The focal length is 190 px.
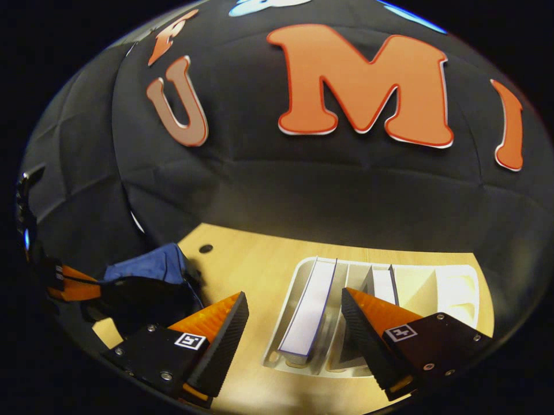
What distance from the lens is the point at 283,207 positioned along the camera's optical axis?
543 millimetres

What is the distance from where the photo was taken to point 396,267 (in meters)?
0.241

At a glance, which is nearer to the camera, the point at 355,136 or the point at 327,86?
the point at 327,86

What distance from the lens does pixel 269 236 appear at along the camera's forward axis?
0.672 m

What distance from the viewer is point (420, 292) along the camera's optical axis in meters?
0.240

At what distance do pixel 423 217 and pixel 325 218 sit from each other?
289 mm

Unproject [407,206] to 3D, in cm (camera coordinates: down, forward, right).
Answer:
(-0.6, 38.3, 32.9)

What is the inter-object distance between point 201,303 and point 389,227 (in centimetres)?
54.9

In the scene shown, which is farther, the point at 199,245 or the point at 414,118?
the point at 199,245

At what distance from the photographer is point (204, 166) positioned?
0.531m

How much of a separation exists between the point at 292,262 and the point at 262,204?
22.2 cm

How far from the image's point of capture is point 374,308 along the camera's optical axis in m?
0.096

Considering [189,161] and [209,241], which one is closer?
[189,161]

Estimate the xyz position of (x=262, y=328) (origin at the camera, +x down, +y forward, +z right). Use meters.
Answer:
(0.319, 0.341, -0.037)

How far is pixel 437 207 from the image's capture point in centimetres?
34.4

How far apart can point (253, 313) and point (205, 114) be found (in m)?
0.574

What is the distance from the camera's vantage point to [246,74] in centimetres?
29.4

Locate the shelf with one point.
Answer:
[457,288]
